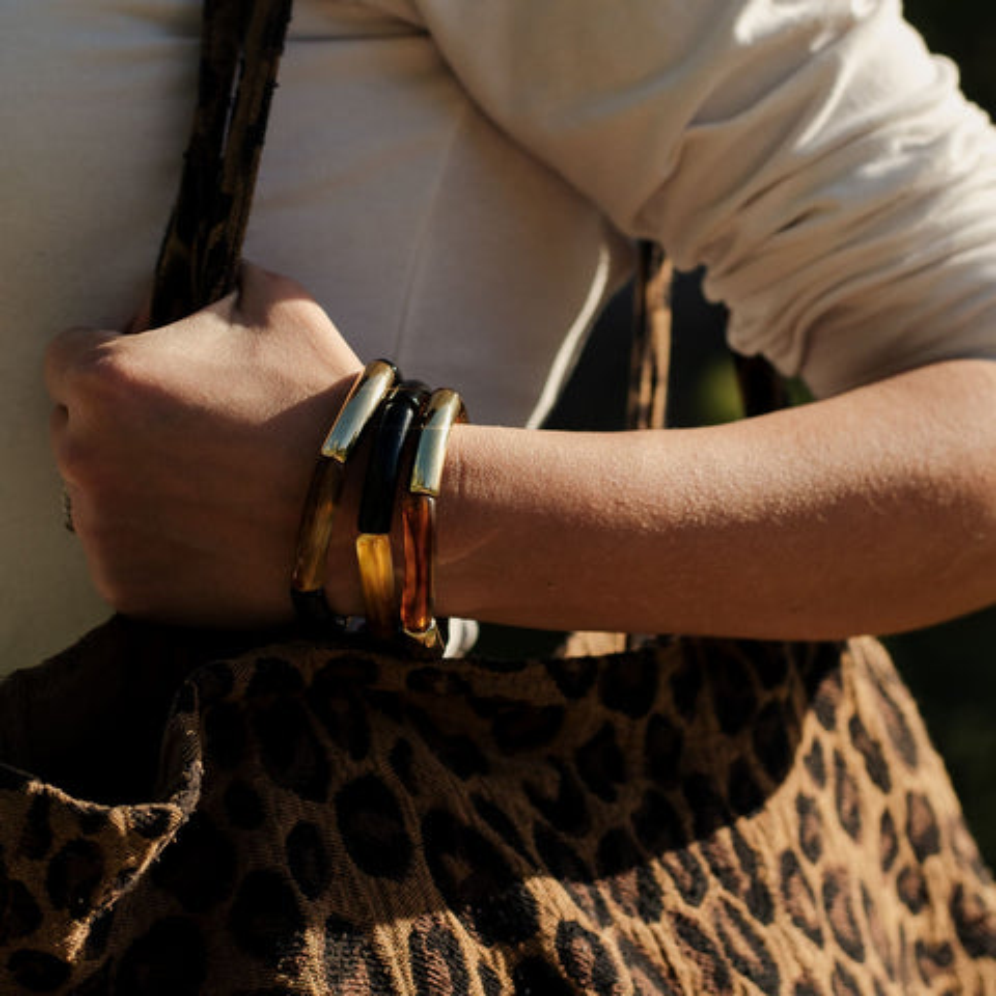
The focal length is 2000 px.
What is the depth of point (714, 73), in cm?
53.2
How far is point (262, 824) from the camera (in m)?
0.504
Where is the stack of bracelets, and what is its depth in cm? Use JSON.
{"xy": [389, 455], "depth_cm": 49.9}
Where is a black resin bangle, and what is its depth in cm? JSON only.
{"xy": [333, 492], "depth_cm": 49.7}
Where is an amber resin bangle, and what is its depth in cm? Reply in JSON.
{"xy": [426, 523], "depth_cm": 49.9}
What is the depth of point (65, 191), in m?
0.546
